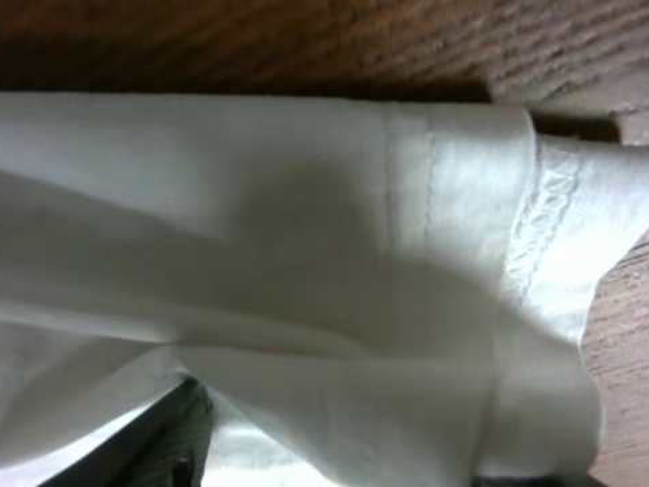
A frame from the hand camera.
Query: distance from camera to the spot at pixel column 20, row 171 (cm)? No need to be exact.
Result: approx. 7 cm
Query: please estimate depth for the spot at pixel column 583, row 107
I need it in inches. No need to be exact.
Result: approx. 3 in
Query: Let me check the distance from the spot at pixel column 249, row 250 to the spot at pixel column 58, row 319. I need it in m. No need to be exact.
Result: approx. 0.04 m
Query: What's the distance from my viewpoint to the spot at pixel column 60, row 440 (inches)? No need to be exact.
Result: approx. 3 in
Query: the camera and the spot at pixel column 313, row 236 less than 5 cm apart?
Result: nope
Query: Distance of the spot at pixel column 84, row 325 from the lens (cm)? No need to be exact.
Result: approx. 8 cm
